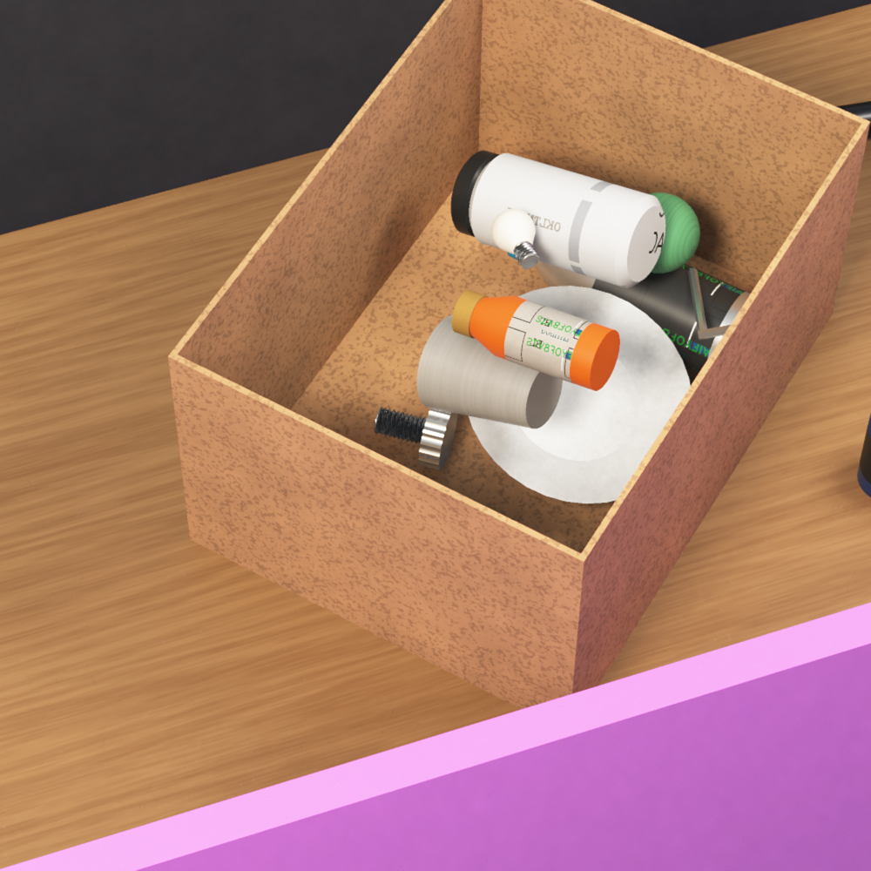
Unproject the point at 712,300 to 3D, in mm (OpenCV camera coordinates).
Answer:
(195, -95, 2099)

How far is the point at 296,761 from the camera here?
1973mm

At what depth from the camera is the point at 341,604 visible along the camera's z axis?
2020mm

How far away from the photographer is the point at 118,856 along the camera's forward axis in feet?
4.330

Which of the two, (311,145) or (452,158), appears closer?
(452,158)

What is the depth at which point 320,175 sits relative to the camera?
197.5cm

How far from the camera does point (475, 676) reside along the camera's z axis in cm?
199.5

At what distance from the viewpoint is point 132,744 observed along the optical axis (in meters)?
1.979

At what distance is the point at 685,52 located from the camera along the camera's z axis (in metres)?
2.036

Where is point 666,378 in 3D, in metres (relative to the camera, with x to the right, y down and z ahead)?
(0.163, -0.040, 2.096)

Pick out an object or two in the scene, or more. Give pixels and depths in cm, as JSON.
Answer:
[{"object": "cup", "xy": [482, 381], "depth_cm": 198.9}, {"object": "bolt", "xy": [421, 432], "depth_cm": 208.1}]

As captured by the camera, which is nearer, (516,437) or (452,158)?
(516,437)

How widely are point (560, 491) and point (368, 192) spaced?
248 millimetres

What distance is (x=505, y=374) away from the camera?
1.984m

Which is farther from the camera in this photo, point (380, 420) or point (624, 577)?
point (380, 420)

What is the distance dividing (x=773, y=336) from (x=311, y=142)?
28.85 inches

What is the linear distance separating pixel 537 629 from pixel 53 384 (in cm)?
44.7

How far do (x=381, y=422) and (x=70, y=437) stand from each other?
225 mm
